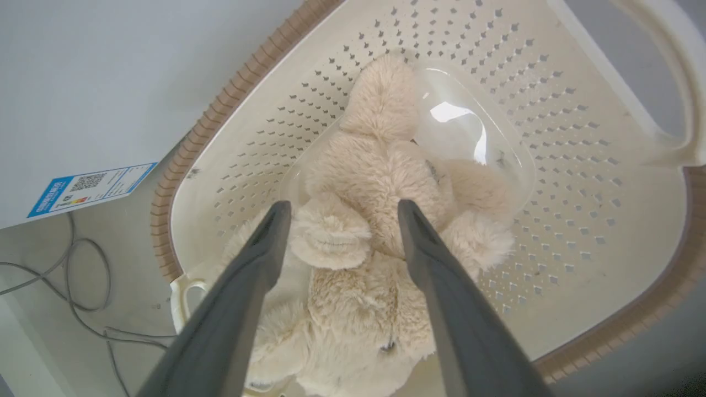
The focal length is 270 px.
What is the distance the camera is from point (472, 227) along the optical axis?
0.168 metres

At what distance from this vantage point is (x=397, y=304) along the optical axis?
0.532 ft

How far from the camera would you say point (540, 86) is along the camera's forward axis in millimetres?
171

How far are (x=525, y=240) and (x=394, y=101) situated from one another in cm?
16.4

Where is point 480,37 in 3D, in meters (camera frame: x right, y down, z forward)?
(0.089, -0.107, 0.180)

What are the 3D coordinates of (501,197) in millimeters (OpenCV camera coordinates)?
(144, 4, 255)

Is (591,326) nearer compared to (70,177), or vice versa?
(591,326)

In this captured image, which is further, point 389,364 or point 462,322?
point 389,364

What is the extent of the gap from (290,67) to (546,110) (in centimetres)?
17.4

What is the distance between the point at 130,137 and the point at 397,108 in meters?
0.249

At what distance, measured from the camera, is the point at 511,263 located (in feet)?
0.733

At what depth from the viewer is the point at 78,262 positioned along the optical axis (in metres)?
0.456

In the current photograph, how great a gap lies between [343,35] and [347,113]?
0.071 metres

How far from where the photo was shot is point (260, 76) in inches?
6.20

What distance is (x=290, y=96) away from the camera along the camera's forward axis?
0.193 m

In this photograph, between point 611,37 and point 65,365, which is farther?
point 65,365

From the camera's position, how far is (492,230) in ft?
0.538
